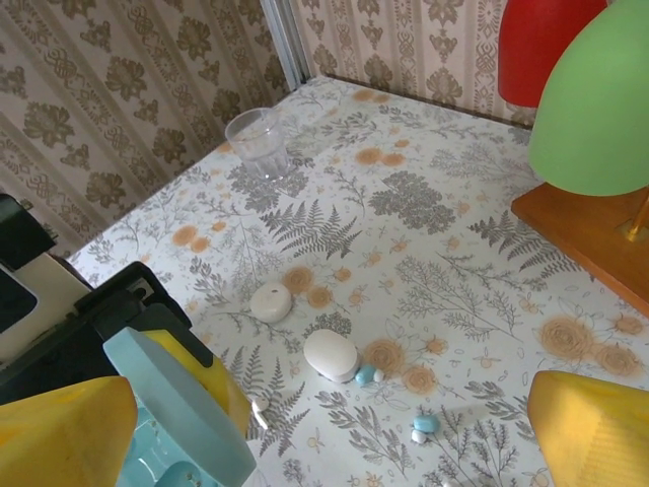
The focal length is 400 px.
Find the real distance, not the image one, between the surface at [352, 164] and the surface at [209, 140]. Tell me briefly.
Estimated: 35.7 cm.

the depth at the surface at [261, 110]? Tell me briefly.
Around 61.5 cm.

Which one is more distant from the lens: the surface at [353, 470] or the surface at [209, 140]? Tell me briefly.
The more distant is the surface at [209, 140].

Where along the depth axis is the surface at [75, 56], counting from the camera? Tell me briefly.
Approximately 59.7 cm.

The surface at [352, 164] — depth? Tell me briefly.
About 61.0 cm.

In terms of distance from the camera, by what margin does the surface at [386, 207] exceed the surface at [366, 372]? Tell me briefly.
Approximately 15.3 cm.

